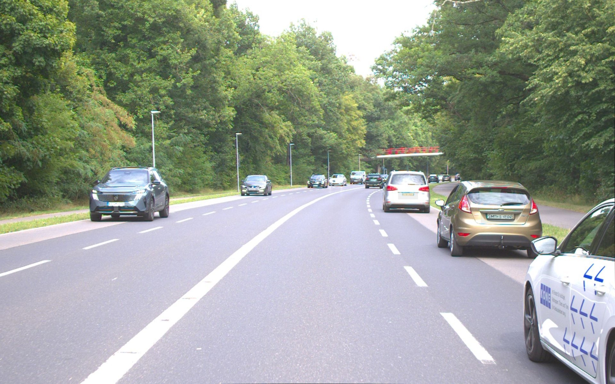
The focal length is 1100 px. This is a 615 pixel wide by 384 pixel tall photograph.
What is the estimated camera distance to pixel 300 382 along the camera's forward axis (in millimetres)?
8294

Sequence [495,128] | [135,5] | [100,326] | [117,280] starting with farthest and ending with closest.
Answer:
[495,128] → [135,5] → [117,280] → [100,326]

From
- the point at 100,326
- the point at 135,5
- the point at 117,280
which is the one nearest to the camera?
the point at 100,326

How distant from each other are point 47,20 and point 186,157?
37.0 meters

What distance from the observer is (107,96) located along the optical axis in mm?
61114

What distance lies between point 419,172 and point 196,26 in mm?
36928

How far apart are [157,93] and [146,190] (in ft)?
122

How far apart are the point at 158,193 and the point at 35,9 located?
30.0 feet

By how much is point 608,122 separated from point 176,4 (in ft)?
117

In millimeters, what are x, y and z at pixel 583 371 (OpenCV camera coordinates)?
(1874, 1232, 7409)

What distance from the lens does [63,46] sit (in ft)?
128

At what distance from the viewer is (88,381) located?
321 inches

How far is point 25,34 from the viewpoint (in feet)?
129

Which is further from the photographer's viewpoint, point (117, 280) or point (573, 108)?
point (573, 108)

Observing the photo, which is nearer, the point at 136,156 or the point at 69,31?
the point at 69,31

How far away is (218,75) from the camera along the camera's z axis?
3121 inches

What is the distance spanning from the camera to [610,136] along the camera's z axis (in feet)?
137

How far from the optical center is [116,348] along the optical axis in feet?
31.8

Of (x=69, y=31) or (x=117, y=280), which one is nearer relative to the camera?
(x=117, y=280)

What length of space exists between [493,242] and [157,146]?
51.7 metres

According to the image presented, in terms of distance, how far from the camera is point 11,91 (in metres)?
37.9

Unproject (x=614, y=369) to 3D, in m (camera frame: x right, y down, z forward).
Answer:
(1.88, 1.09, 6.65)

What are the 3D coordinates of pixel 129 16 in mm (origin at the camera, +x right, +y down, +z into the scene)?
(-11500, -11142, 71792)
